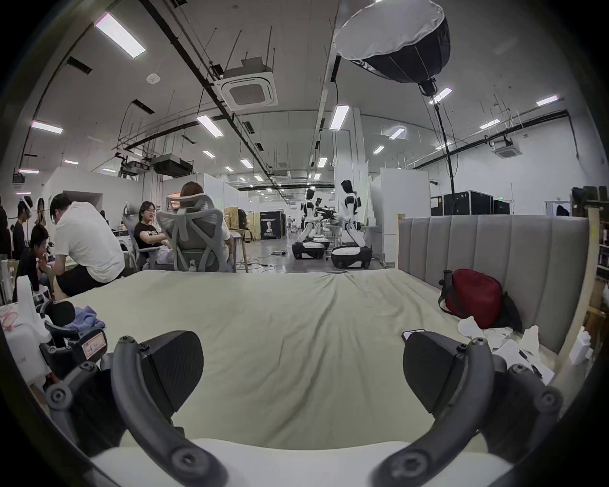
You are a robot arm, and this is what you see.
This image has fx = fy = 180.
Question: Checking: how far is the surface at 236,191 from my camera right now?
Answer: 291.5in.

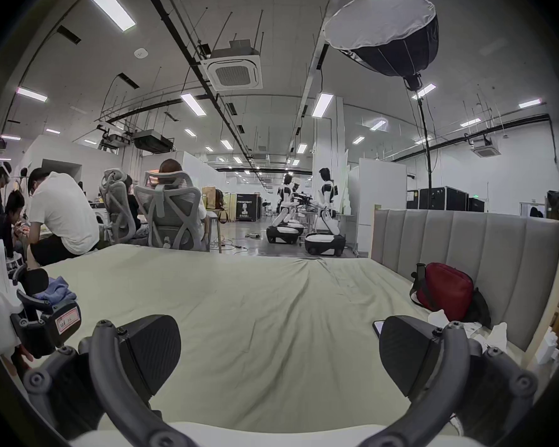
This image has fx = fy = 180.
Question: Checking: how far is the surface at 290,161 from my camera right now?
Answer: 302.5in.

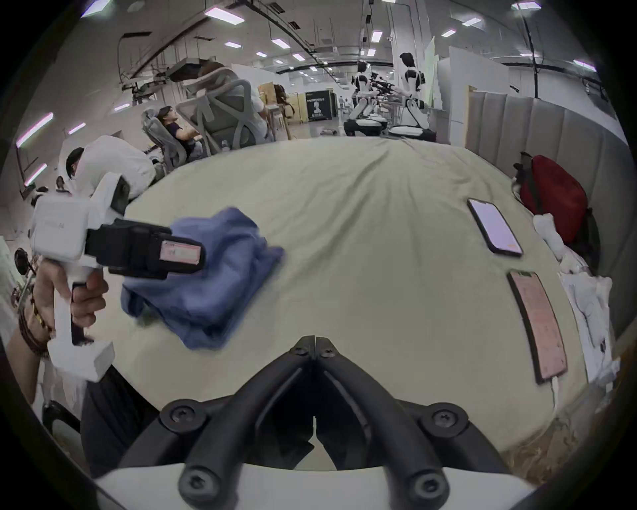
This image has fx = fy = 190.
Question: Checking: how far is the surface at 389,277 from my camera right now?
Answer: 8.2in.

